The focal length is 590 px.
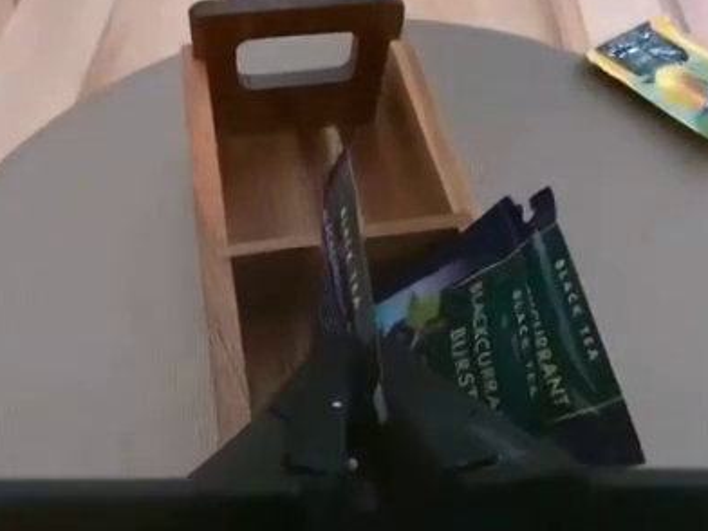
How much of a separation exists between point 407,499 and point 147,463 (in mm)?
115

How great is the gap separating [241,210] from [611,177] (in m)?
0.149

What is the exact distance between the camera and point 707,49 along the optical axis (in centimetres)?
29.7

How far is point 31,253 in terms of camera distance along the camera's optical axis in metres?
0.197

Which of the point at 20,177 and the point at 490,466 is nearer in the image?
the point at 490,466

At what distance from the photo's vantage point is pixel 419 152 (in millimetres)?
184

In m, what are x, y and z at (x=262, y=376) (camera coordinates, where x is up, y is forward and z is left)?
(-0.034, 0.176, 0.028)

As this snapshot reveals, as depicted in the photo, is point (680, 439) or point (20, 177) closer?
point (680, 439)

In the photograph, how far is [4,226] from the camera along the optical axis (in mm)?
202

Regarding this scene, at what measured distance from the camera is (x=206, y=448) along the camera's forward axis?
0.172m

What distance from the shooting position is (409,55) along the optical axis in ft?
0.645

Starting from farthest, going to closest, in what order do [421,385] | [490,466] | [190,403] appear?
[190,403] > [421,385] > [490,466]

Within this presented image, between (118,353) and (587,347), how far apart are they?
0.138 m

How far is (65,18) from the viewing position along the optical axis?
0.262m

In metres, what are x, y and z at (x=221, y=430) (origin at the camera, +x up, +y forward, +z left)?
(-0.037, 0.131, 0.030)

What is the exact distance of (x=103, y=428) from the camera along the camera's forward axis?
171 millimetres

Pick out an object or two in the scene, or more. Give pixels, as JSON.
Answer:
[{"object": "dark tea sachet", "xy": [342, 264]}]

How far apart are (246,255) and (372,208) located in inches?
2.78
